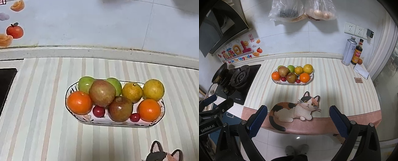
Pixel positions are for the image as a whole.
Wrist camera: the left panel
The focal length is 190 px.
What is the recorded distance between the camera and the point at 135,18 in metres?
0.590

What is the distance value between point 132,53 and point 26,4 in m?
0.395

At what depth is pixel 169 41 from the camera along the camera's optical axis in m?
0.649

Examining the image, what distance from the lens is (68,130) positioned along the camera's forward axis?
458 mm

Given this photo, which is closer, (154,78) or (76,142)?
(76,142)

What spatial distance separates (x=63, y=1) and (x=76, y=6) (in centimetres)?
4.1

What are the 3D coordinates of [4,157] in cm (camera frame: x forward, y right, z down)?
(38.3, -22.6, 17.9)

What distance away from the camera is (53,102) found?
52.0 cm

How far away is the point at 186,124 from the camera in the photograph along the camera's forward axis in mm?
508

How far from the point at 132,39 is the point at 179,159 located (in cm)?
41.4

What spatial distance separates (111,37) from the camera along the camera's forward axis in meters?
0.638

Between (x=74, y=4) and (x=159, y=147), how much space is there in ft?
1.561

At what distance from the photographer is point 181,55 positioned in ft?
2.269

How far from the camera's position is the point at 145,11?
57.0 centimetres

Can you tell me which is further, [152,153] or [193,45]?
[193,45]

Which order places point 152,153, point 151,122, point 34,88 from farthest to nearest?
1. point 34,88
2. point 151,122
3. point 152,153

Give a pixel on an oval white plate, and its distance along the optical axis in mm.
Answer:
[97,121], 469 mm

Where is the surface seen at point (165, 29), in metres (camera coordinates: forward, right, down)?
(0.613, 0.231, -0.184)
